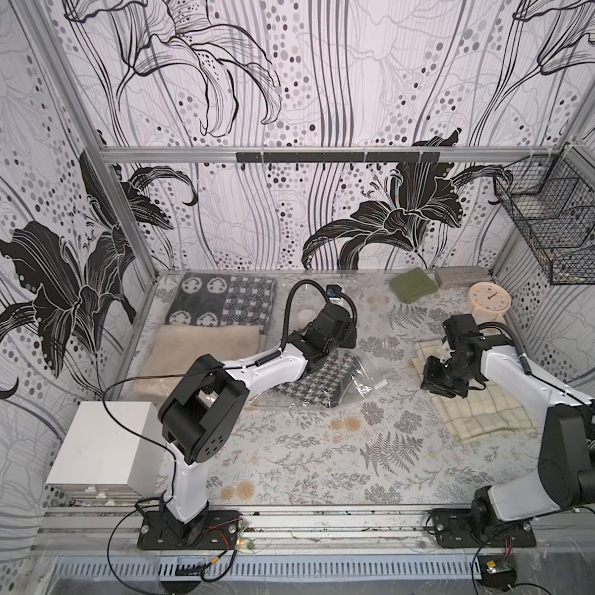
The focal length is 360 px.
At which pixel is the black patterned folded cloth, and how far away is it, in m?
(197, 299), 1.134 m
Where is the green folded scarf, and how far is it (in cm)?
(409, 285), 114.9 cm
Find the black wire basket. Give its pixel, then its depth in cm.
(568, 221), 90.2 cm
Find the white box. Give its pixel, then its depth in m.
(121, 449), 0.724 m
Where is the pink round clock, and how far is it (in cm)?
(487, 296), 112.8 cm
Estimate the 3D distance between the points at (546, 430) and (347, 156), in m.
0.74
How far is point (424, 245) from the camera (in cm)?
120.3
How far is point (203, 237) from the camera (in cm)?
116.8
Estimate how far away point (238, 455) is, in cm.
85.5
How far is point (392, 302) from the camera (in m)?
1.15
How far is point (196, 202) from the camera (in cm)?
107.3
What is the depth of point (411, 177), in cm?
101.6
